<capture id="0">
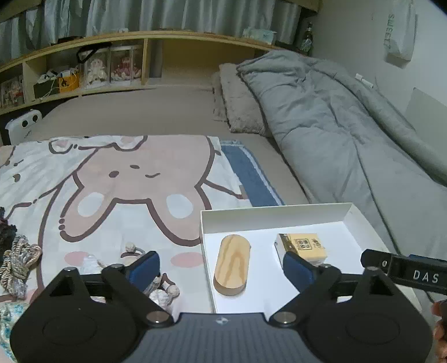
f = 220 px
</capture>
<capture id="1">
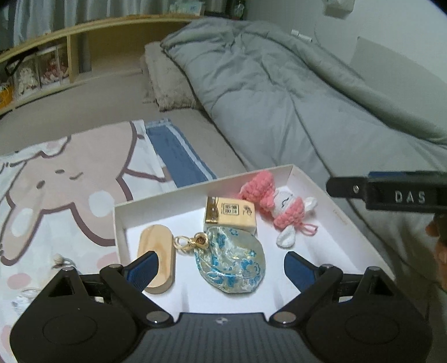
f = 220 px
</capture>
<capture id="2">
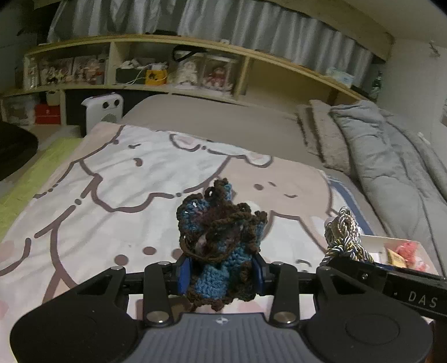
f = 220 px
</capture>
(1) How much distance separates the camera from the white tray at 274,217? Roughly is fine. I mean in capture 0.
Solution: 0.35 m
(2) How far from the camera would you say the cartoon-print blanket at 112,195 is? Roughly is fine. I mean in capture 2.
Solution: 0.35 m
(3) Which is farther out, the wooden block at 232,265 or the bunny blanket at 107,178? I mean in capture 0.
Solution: The bunny blanket
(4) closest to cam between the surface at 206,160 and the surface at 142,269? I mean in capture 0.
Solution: The surface at 142,269
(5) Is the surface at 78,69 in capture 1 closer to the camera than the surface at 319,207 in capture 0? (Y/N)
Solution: N
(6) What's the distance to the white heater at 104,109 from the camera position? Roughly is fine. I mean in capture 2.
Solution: 0.88 m
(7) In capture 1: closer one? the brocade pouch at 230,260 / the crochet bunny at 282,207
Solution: The brocade pouch
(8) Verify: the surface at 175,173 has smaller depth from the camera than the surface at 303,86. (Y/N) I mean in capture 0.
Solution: Y
